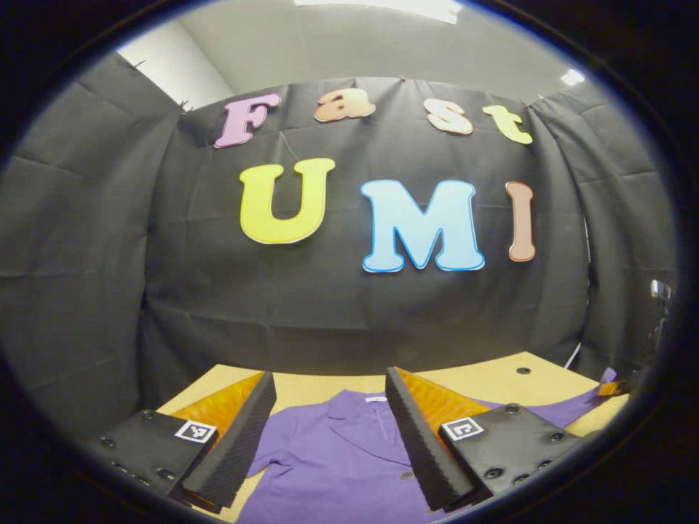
Input: From this vantage point, how far off is point (353,195)? [cm] Digits only.
Output: 72.2
Input: Of the collar near (360,405) and point (370,358), which one is farther from the camera?
Output: point (370,358)
Input: Does point (377,123) sit beyond the 60 centimetres mark from the camera? Yes or no?
Output: Yes.
Input: Is point (388,249) farther from the camera than point (325,403), or is it the other way around?
Output: point (388,249)
Input: What is the true 3D distance from point (370,358) to the collar near (360,405)? [cm] Digits only.
Output: 22.5
Input: Give me the depth of point (444,222). [cm] Digits only.
Output: 69.8
